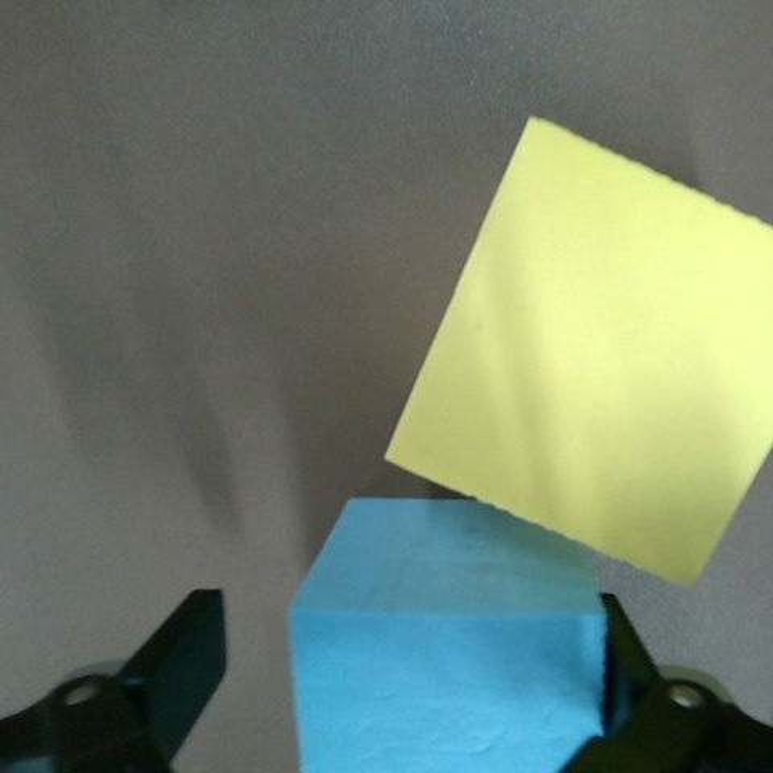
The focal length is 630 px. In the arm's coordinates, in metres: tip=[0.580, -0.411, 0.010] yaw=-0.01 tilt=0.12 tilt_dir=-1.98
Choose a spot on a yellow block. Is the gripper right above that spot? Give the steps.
Yellow block: at (630, 348)
Going straight down, the gripper lands at: (404, 629)
Gap right in the image ≈ 0.045 m
Gap up in the image ≈ 0.079 m
Image right, in the arm's axes = (cos(yaw), sin(yaw)) = (cos(-0.01), sin(-0.01)) = (1.000, -0.010)
Image up, in the arm's axes = (-sin(yaw), cos(yaw)) = (0.010, 1.000)
Move = gap right × image right + gap up × image up = 0.045 × (1.000, -0.010) + 0.079 × (0.010, 1.000) = (0.046, 0.079) m
Goal = tip + move = (0.580, -0.411) + (0.046, 0.079) = (0.626, -0.332) m
Length of the move = √(0.046² + 0.079²) = 0.091 m
Lined up (within 0.02 m)? 0.091 ≥ 0.02, so no
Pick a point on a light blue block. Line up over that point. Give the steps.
Light blue block: at (446, 646)
Going straight down, the gripper lands at: (404, 629)
Gap right in the image ≈ 0.014 m
Gap up in the image ≈ 0.023 m (as if seen from straight overhead; perspective puts the point's pixel below the landing spot)
Image right, in the arm's axes = (cos(yaw), sin(yaw)) = (cos(-0.01), sin(-0.01)) = (1.000, -0.010)
Image up, in the arm's axes = (-sin(yaw), cos(yaw)) = (0.010, 1.000)
Move = gap right × image right + gap up × image up = 0.014 × (1.000, -0.010) + 0.023 × (0.010, 1.000) = (0.014, 0.023) m
Goal = tip + move = (0.580, -0.411) + (0.014, 0.023) = (0.594, -0.388) m
Length of the move = √(0.014² + 0.023²) = 0.027 m
Lined up before the move (within 0.02 m)? 0.027 ≥ 0.02, so no
